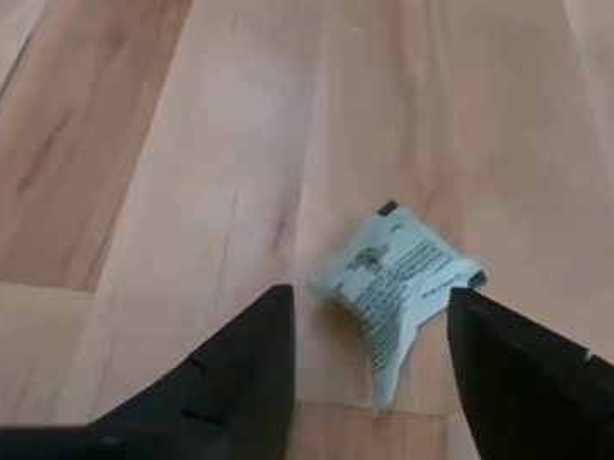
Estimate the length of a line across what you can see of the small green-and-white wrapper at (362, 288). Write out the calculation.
True size ≈ 2.6 cm
Opposite edges: (330, 263), (416, 329)
Apparent size = √((416 - 330)² + (329 - 263)²) = 108 px
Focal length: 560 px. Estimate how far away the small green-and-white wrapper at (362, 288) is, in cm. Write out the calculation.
Distance = focal length × true size / apparent size = 560 × 2.6 / 108 = 13.5 cm
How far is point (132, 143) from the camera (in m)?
0.15
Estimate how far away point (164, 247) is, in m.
0.14
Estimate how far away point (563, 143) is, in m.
0.17
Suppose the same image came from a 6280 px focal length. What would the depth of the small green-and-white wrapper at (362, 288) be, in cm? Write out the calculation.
Distance = focal length × true size / apparent size = 6280 × 2.6 / 108 = 151.2 cm
